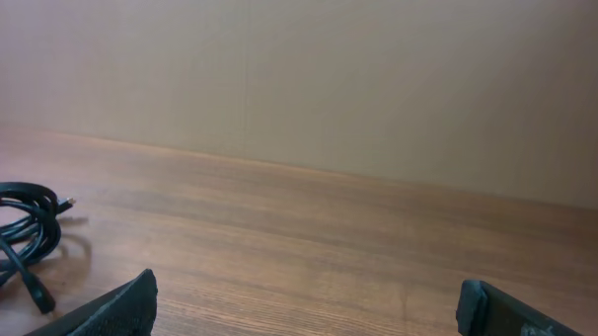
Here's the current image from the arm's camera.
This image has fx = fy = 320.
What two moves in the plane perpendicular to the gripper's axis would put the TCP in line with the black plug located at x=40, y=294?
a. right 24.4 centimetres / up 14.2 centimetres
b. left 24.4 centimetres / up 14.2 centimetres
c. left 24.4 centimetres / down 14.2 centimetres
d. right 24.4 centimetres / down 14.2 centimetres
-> c
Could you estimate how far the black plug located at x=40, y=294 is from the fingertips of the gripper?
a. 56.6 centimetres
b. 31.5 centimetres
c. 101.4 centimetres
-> b
